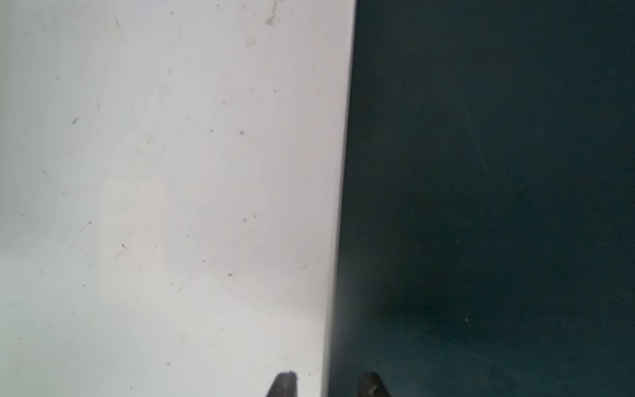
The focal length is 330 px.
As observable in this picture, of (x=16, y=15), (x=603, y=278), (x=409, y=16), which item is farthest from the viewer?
(x=16, y=15)

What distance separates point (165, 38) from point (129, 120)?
0.038 m

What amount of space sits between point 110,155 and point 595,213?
195 millimetres

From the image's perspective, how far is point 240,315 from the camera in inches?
5.18

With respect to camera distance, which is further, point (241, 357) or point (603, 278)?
point (241, 357)

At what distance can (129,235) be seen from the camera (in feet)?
0.480

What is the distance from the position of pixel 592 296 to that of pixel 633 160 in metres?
0.044

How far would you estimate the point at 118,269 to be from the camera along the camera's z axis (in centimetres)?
14.6

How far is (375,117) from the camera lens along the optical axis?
0.421ft

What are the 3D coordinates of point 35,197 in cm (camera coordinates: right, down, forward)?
(-14.0, 0.0, 15.9)

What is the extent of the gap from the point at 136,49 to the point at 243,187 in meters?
0.082

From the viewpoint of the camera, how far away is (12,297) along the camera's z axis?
158 mm

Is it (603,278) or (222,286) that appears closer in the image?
(603,278)

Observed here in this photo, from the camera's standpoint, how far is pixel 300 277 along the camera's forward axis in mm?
129

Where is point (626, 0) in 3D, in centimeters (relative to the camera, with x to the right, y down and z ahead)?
(10.4, -6.2, 11.3)

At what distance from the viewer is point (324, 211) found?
0.129 m

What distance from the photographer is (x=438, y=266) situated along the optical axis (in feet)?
0.387

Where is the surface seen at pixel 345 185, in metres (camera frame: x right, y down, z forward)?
(0.011, -0.005, 0.128)

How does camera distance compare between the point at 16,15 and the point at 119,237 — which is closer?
the point at 119,237

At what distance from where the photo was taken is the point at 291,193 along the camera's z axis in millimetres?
133

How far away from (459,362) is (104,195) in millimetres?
164

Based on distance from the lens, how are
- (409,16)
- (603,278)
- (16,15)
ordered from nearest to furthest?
1. (603,278)
2. (409,16)
3. (16,15)

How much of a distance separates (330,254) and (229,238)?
44mm
